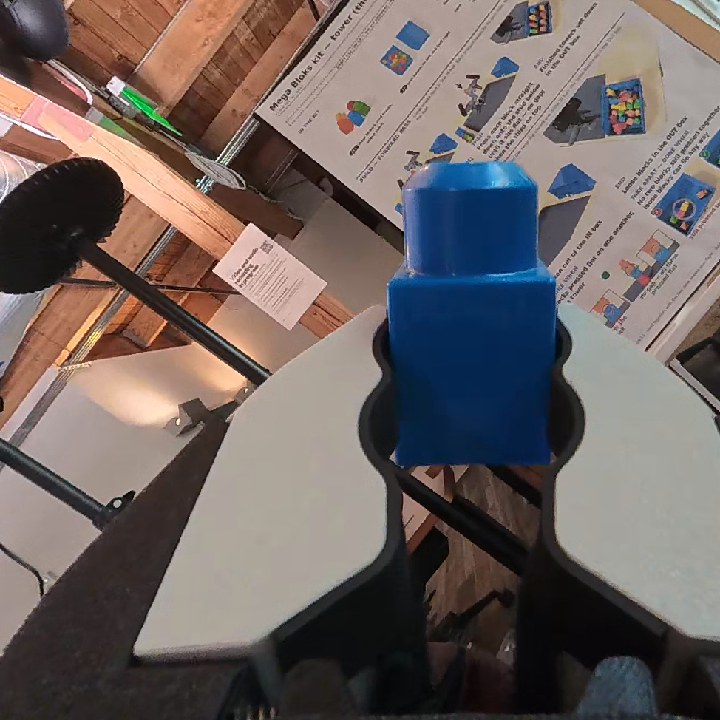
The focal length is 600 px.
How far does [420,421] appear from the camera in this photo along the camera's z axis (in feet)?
0.386

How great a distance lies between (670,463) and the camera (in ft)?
0.255

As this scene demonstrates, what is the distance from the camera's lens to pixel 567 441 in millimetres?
98

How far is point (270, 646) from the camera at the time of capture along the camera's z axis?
0.218ft

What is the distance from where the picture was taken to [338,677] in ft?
0.201

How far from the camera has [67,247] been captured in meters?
1.707

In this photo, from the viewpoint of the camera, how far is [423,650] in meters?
0.354

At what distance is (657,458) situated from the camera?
79 millimetres
